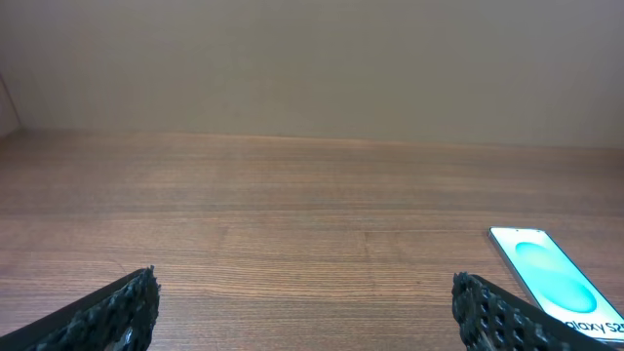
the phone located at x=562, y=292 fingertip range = 34 centimetres.
